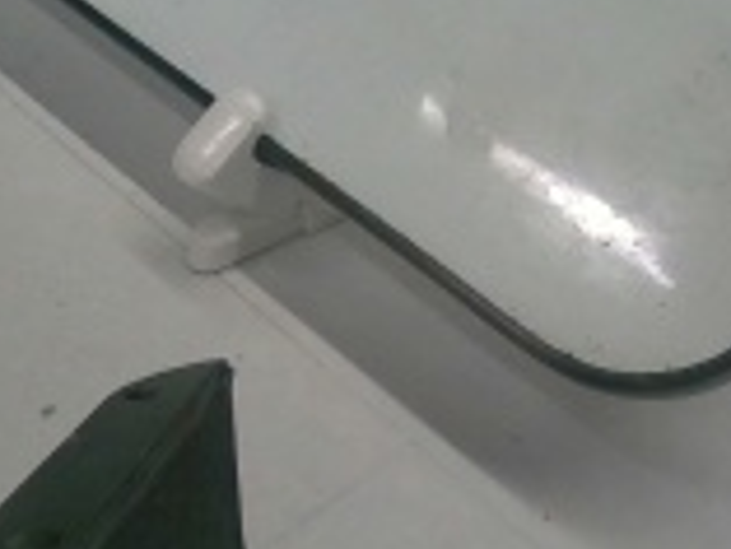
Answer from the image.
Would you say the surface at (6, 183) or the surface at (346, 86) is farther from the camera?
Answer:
It's the surface at (6, 183).
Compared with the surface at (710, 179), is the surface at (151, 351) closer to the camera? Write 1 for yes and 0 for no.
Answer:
0
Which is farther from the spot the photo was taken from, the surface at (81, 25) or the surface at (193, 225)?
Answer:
The surface at (81, 25) is deeper.
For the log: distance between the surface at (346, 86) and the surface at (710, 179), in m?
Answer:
Close to 0.076m.
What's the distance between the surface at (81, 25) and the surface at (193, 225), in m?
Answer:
The distance is about 0.090m.
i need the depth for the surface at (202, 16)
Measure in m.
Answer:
That's 0.230m.
